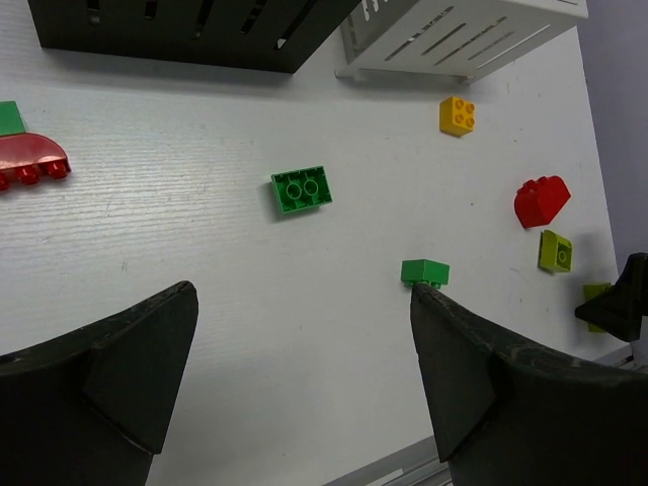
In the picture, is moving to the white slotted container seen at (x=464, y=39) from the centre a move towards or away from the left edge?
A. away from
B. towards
A

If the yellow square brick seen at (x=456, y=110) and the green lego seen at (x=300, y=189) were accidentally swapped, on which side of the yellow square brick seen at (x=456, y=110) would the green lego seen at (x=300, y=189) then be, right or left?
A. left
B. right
B

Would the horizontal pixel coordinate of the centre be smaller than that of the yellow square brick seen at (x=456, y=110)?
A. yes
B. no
A

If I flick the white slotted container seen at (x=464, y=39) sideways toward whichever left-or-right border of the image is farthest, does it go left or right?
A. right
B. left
B

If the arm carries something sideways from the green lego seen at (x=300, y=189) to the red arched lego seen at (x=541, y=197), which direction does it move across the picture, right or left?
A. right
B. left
A

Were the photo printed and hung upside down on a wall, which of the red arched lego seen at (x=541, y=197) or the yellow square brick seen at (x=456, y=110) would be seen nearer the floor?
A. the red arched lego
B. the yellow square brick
B

